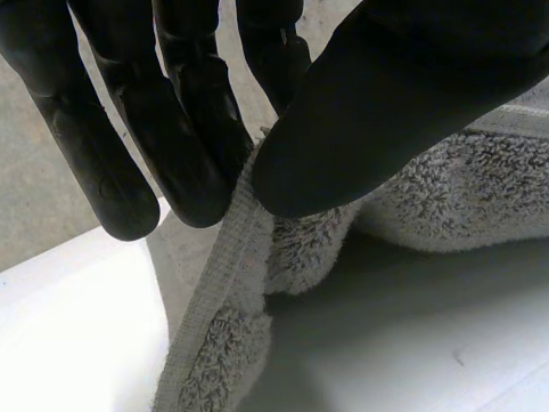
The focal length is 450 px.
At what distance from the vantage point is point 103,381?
10.25 inches

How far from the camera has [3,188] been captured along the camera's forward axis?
1.837 ft

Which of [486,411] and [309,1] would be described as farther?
[309,1]

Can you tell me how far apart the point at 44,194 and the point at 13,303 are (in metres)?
0.179

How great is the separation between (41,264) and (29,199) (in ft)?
0.308

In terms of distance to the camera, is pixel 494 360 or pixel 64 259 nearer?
pixel 494 360

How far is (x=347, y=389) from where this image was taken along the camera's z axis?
0.186m

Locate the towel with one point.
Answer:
(501,183)

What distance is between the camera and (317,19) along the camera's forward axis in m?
0.681

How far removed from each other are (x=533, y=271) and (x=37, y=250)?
0.580 m

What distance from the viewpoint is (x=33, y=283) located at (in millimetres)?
482

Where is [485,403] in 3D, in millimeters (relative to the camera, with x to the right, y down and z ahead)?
(76, 71, 160)

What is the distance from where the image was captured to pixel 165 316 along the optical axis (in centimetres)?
30.8

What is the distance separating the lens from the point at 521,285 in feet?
0.685

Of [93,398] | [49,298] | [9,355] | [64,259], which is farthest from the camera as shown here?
[64,259]

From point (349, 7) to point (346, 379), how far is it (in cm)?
63.4

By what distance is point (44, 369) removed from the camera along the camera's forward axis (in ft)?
0.981

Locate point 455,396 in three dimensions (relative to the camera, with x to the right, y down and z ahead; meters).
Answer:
(0.068, 0.072, 0.167)
